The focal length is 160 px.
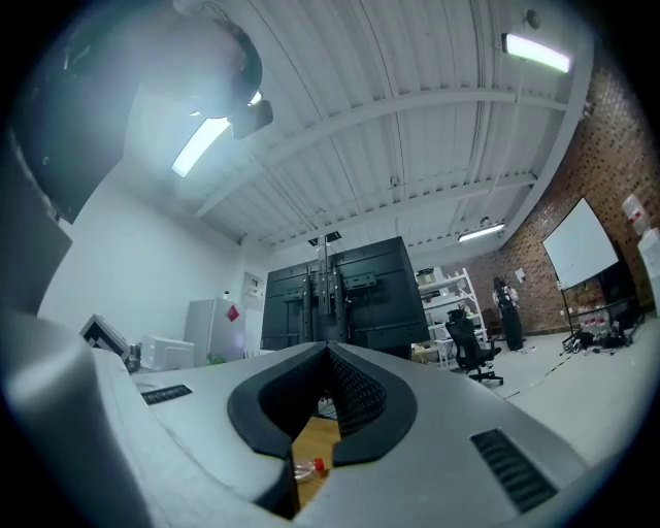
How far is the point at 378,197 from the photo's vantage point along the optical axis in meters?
2.348

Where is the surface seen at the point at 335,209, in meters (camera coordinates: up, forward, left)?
(0.921, 2.552, -0.082)

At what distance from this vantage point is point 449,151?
61.69 inches

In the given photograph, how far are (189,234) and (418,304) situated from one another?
2.978m

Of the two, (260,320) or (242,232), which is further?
(242,232)

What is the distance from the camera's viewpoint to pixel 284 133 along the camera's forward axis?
1404mm

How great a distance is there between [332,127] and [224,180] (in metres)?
1.613

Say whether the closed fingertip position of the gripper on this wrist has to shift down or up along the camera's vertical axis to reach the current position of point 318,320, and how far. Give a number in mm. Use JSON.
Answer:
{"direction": "down", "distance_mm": 331}

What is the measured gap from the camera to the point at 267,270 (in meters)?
3.014

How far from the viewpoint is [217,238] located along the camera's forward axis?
2.350m

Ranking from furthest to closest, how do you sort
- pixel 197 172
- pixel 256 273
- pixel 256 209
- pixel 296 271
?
pixel 256 273, pixel 256 209, pixel 197 172, pixel 296 271

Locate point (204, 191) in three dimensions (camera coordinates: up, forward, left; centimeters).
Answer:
(109.3, 183.1, 188.8)

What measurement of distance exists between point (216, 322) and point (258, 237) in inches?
78.22

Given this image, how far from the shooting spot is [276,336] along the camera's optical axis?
1105 mm

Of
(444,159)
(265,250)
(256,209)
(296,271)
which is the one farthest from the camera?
(265,250)

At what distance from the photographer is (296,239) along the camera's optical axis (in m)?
3.074

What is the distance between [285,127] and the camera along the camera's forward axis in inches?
52.89

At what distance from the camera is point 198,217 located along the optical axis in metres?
2.014

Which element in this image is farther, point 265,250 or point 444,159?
point 265,250

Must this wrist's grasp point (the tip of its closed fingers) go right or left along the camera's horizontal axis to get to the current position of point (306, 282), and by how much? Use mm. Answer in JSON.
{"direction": "left", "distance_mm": 159}

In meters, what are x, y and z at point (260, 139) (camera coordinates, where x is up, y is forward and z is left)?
(1.426, 1.414, 0.806)

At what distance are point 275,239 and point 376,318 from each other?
2774 millimetres

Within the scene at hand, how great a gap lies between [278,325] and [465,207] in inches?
154.62

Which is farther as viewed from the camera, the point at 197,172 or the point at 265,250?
the point at 265,250

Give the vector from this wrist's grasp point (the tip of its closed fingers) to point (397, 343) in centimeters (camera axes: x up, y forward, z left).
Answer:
(-39.1, 66.7, -37.8)

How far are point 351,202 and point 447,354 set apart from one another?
120.75 inches

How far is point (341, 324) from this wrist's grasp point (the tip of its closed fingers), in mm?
792
